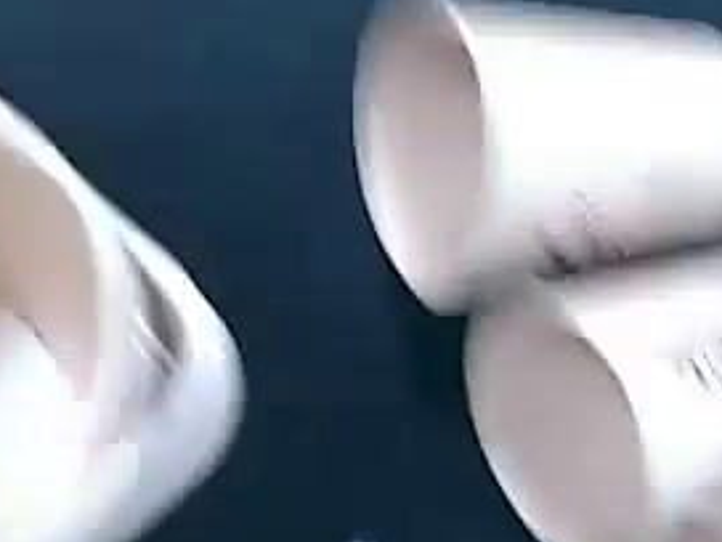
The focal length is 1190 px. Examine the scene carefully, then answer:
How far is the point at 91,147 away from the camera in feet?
1.088

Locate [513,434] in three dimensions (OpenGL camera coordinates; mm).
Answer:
(42, -45, -329)

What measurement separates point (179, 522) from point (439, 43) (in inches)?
5.59

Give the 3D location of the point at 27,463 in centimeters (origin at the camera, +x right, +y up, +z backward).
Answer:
(-8.0, -4.7, -30.0)

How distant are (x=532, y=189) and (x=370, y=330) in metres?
0.071

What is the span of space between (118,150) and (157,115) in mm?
14

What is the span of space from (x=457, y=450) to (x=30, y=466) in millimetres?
111

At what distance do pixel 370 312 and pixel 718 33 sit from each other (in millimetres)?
149

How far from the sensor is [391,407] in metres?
0.330

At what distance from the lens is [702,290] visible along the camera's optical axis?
1.005ft

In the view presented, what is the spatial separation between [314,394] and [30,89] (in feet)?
0.353

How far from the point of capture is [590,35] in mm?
307

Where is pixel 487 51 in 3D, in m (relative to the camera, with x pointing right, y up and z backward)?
(0.029, 0.050, -0.282)

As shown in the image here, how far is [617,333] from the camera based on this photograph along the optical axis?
11.24 inches

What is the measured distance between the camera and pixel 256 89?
34.5 cm

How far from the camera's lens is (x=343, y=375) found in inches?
12.94

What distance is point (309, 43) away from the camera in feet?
1.155

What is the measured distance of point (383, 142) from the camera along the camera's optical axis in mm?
338
